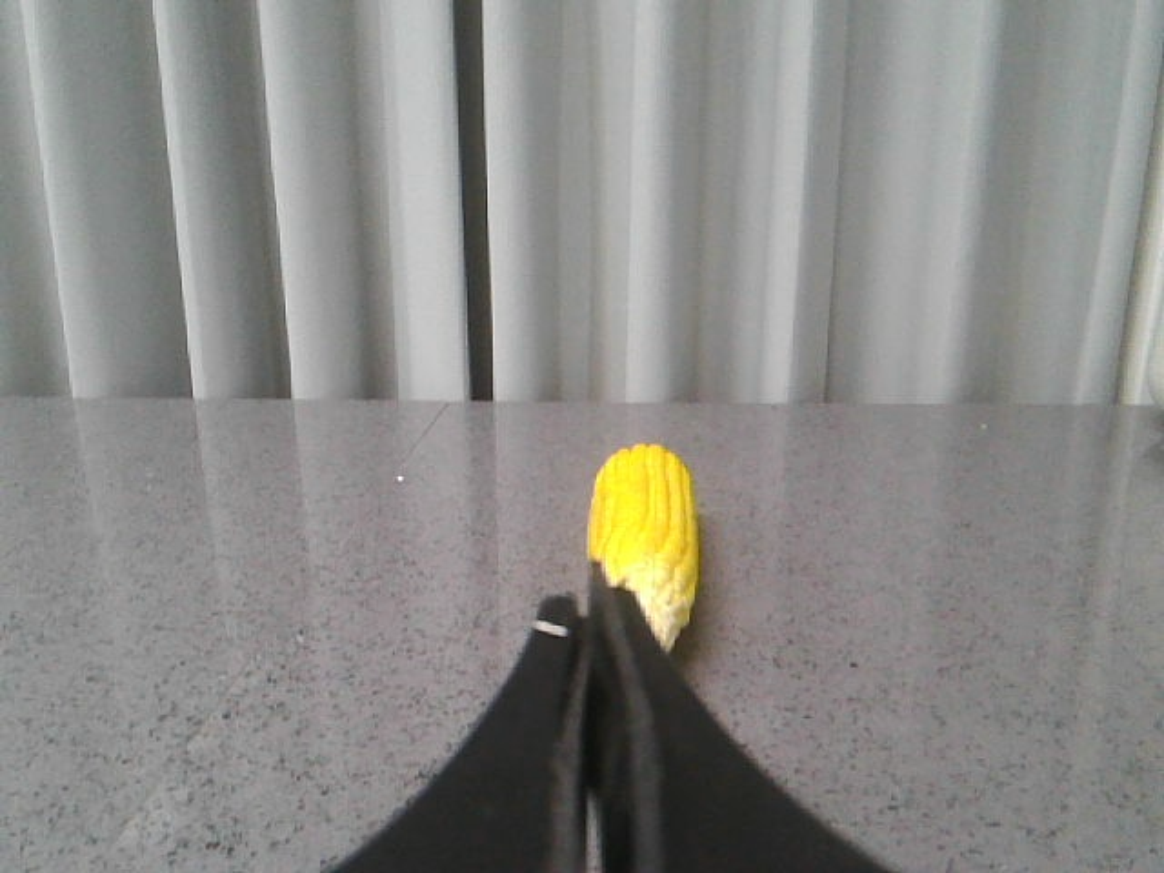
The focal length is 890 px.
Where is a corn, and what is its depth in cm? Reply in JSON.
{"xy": [646, 528], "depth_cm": 36.9}
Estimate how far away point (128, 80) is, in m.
0.726
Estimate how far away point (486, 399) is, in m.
0.785
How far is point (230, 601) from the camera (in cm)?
40.3
